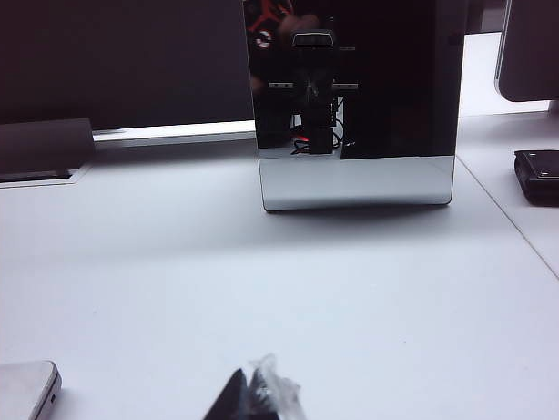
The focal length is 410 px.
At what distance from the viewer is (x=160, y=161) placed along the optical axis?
1.986 feet

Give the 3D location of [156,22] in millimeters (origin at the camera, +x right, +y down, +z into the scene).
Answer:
(-176, -267, 597)

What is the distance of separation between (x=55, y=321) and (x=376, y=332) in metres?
0.250

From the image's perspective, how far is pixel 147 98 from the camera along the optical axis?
0.653 m

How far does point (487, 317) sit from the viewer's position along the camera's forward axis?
29.7 centimetres

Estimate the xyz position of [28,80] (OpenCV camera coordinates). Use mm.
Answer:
(-383, -198, 642)

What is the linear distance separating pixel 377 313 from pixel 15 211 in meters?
0.441

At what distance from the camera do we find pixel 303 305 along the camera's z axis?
324mm

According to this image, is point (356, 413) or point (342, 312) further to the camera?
point (342, 312)

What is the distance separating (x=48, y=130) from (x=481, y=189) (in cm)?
61.0

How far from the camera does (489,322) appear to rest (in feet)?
0.963

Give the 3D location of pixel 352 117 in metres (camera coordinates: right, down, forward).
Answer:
(0.072, -0.090, 0.403)

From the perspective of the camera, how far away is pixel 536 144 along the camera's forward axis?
550mm

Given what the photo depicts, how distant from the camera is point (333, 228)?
415 millimetres

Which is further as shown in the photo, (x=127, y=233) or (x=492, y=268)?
(x=127, y=233)

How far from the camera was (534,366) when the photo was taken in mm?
258

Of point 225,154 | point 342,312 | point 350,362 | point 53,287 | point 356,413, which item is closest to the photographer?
point 356,413

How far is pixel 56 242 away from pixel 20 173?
9.09 inches

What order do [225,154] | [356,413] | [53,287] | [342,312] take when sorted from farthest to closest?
[225,154] → [53,287] → [342,312] → [356,413]

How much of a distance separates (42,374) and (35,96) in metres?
0.538

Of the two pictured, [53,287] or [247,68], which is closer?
[53,287]

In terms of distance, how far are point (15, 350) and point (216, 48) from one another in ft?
1.535

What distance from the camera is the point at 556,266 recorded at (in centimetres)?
33.8
